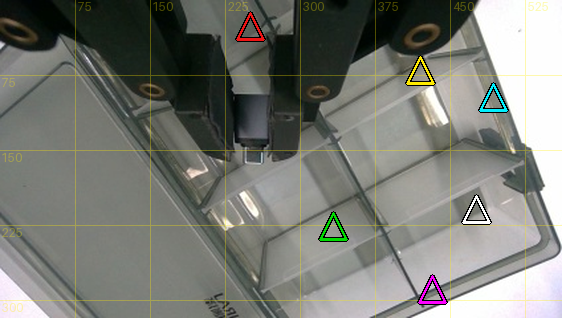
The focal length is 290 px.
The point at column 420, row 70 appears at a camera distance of 130 millimetres.
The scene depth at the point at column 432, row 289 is 139 millimetres.
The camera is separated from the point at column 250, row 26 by 141 millimetres.
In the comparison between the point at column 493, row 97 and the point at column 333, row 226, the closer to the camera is the point at column 493, row 97.
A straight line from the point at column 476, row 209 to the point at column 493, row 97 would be 83 millimetres long.
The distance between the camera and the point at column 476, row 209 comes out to 167 millimetres.
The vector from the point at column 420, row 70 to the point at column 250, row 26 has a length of 83 millimetres.
